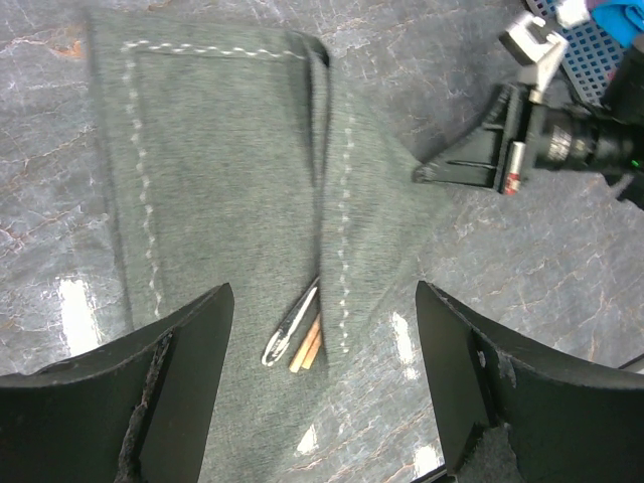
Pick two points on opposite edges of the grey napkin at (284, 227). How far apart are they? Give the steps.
True size: about 32.3 cm
Endpoints: (120, 255), (447, 201)
Size in pixels = sqrt((447 - 120)^2 + (255 - 201)^2) = 331 px
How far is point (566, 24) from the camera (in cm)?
32.8
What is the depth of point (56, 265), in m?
0.277
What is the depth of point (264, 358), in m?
0.341
